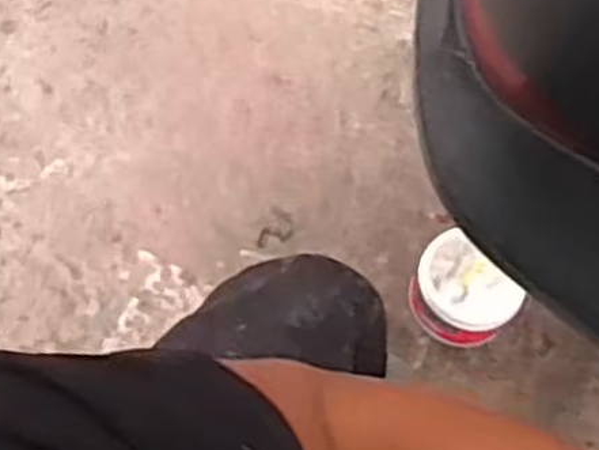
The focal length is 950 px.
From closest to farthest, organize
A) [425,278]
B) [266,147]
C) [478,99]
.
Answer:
[478,99]
[425,278]
[266,147]

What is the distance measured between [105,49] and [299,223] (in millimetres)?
298

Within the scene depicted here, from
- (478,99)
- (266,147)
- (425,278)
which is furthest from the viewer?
(266,147)

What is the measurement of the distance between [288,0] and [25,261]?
0.431m

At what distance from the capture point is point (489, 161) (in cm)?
49.0

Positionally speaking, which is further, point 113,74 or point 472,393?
point 113,74

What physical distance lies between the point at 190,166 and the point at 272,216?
10.2 centimetres

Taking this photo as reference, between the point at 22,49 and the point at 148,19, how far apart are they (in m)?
0.144

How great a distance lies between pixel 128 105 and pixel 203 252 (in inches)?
7.43

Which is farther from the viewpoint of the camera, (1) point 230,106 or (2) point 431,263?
(1) point 230,106

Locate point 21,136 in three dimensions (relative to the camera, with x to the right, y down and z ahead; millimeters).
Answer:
(-299, -95, 1027)

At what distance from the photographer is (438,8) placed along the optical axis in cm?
50.9

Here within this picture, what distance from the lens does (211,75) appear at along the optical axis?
105.7 cm

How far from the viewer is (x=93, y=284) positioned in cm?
96.7

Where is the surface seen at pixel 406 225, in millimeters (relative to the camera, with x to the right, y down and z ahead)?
(116, 0, 1025)

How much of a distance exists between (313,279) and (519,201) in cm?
23.5

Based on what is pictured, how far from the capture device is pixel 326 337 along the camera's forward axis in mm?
675

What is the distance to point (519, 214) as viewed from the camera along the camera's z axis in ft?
1.619

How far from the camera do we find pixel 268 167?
102.7cm

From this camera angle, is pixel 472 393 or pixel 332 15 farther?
pixel 332 15

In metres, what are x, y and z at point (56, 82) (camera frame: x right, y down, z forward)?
(-0.268, -0.157, 1.054)

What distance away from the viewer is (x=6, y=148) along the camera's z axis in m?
1.018

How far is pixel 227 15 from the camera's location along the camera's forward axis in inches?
43.18
